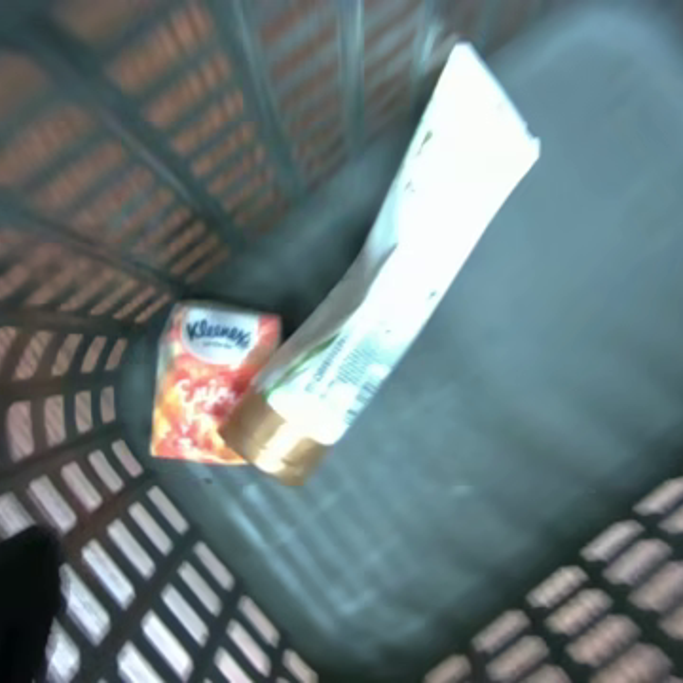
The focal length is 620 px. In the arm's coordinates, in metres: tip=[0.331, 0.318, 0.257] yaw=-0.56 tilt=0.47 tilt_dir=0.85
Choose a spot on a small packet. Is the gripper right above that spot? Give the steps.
Small packet: pixel (219, 338)
Where the gripper would land: (333, 421)
Gap right in the image ≈ -0.055 m
Gap up in the image ≈ 0.036 m
Image right, in the arm's axes = (cos(yaw), sin(yaw)) = (cos(-0.56), sin(-0.56)) = (0.847, -0.531)
Image up, in the arm's axes = (-sin(yaw), cos(yaw)) = (0.531, 0.847)
Move = gap right · image right + gap up · image up = -0.055 · (0.847, -0.531) + 0.036 · (0.531, 0.847) = (-0.027, 0.060) m
Target = tip + move = (0.331, 0.318) + (-0.027, 0.060) = (0.304, 0.378) m
Distance to move = √((-0.027)² + 0.060²) = 0.066 m
Lined up (within 0.02 m)? 0.066 ≥ 0.02, so no
